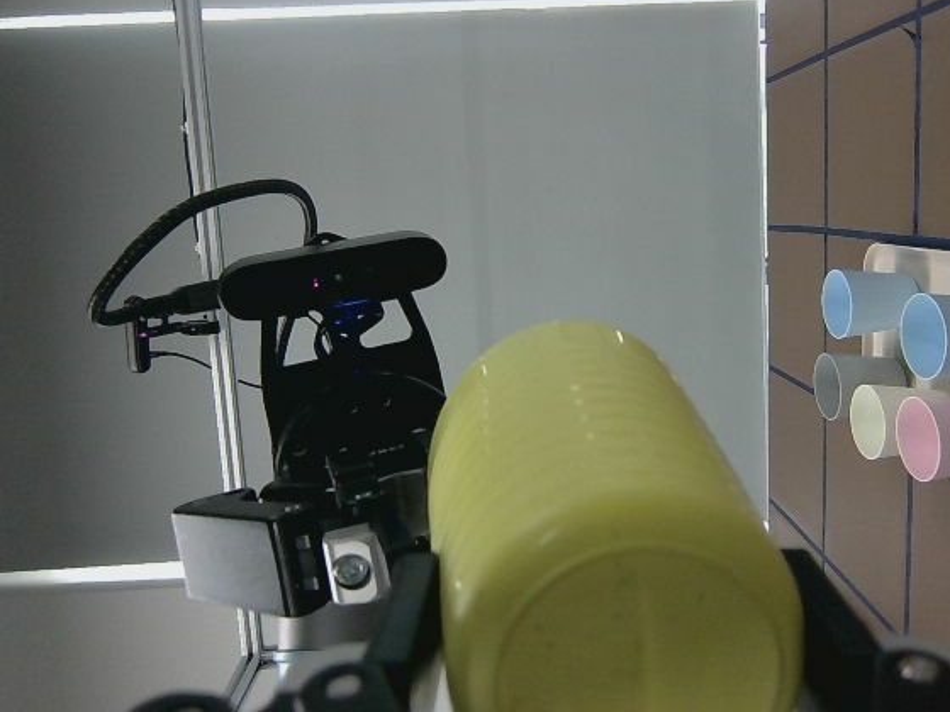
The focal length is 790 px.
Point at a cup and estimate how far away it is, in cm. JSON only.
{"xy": [860, 300], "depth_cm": 83.6}
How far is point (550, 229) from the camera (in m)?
2.090
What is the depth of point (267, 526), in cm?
22.9
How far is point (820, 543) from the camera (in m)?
1.174
